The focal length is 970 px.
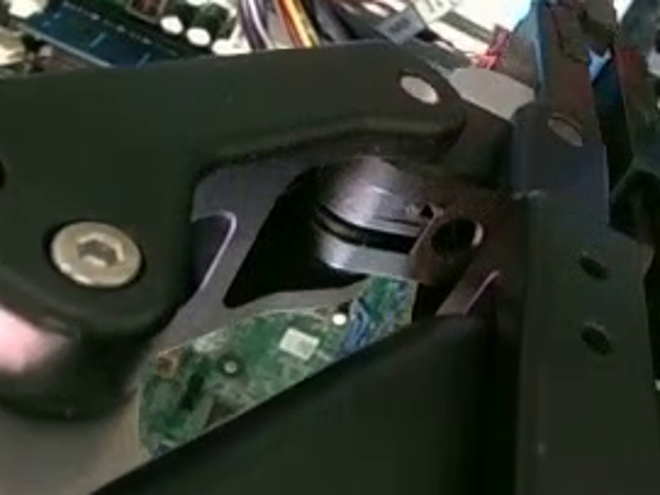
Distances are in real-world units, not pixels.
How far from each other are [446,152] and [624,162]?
2.9 cm

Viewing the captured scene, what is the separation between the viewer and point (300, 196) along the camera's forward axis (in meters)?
0.109

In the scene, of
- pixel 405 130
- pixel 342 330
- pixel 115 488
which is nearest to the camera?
pixel 115 488

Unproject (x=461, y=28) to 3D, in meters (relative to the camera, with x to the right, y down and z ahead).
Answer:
(0.038, -0.064, 0.278)

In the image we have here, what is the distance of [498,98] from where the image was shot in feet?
0.412

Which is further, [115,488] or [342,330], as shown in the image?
[342,330]

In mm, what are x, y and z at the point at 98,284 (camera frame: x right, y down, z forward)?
(-16, 2, 73)

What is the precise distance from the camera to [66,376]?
73mm

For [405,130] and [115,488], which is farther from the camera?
[405,130]

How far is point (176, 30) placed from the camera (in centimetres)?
32.2

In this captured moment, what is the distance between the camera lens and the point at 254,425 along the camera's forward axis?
0.243 ft

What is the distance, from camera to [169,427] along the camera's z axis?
0.430 metres

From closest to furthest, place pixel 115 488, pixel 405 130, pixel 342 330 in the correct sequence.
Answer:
pixel 115 488, pixel 405 130, pixel 342 330

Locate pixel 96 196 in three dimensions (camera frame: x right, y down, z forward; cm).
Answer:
(-1.8, -0.4, 8.0)

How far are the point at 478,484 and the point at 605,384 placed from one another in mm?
13

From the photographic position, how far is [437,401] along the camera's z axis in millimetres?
81

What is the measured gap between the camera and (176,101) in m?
0.093

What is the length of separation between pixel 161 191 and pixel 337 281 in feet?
0.108

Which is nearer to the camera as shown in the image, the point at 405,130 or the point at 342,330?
the point at 405,130

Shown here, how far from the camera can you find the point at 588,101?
0.125 metres

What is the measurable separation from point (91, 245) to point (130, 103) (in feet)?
0.064
